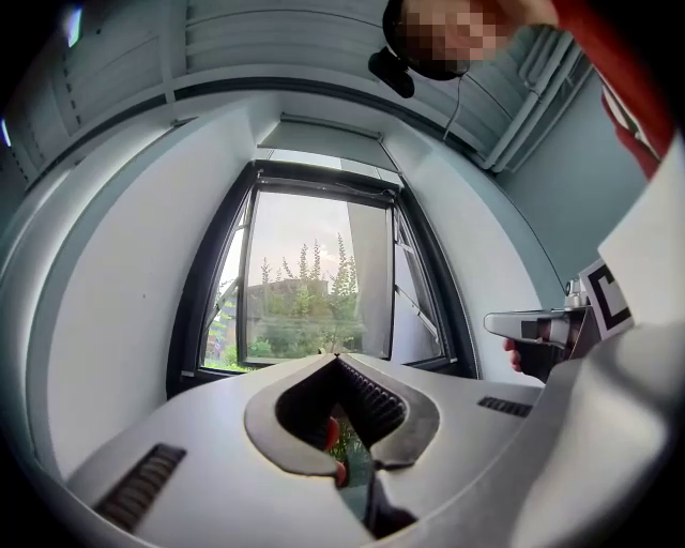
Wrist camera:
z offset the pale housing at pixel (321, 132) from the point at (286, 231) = 17 centimeters.
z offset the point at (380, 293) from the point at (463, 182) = 35 centimeters.
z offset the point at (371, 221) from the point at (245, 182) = 29 centimeters.
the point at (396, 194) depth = 73 centimeters.
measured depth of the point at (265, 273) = 64 centimeters.
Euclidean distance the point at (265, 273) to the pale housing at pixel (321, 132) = 95 centimeters.
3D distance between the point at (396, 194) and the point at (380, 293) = 50 centimeters.
